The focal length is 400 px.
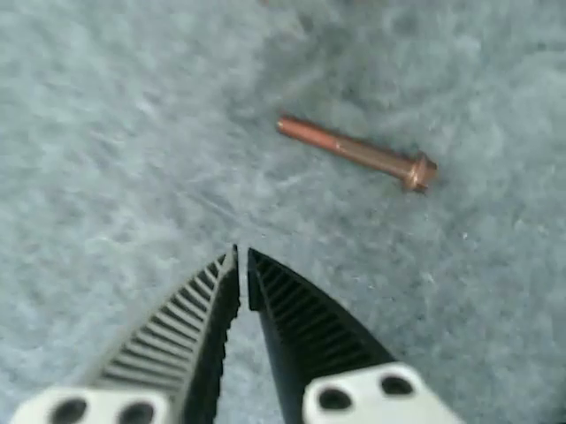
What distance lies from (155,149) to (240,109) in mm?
48

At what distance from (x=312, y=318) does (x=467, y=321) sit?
0.469ft

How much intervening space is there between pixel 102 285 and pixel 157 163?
72mm

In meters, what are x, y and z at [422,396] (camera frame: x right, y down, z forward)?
(0.025, 0.032, 0.071)

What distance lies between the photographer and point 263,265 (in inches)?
4.75

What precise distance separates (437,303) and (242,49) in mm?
160

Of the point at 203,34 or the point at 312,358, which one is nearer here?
the point at 312,358

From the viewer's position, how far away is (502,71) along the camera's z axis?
0.190m

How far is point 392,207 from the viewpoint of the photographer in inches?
7.84

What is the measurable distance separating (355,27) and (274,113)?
0.055 m

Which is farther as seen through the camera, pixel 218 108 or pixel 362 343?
pixel 218 108

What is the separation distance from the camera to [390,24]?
0.190m

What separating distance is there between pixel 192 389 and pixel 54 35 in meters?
0.198

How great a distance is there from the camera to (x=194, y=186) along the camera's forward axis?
0.203 metres

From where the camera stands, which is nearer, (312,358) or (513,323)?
(312,358)

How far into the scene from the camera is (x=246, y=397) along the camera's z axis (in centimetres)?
21.5

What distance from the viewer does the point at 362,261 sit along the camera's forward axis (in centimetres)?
20.3

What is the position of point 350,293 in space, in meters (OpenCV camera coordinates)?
(0.035, 0.041, 0.205)

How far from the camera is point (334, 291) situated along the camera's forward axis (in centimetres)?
20.6

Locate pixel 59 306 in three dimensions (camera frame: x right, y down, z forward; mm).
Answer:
(-119, 50, 214)

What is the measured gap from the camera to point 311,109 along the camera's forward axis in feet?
0.642
